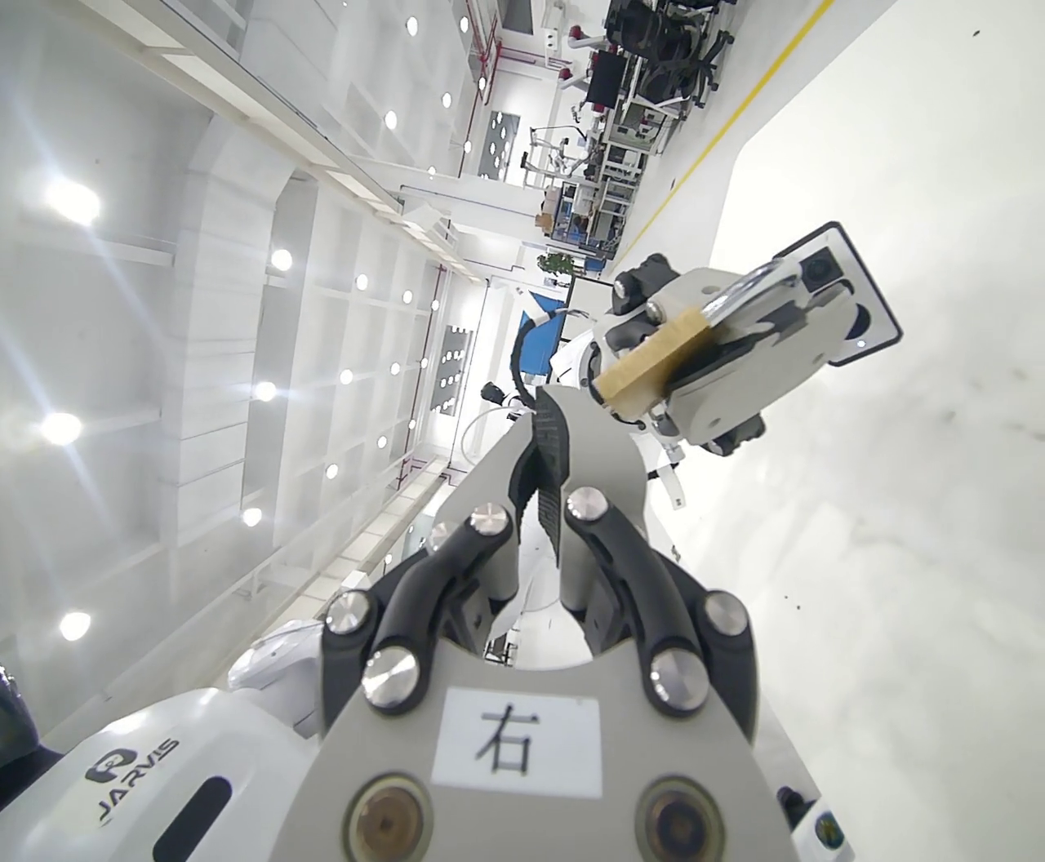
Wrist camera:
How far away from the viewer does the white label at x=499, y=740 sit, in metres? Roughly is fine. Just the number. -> 0.06
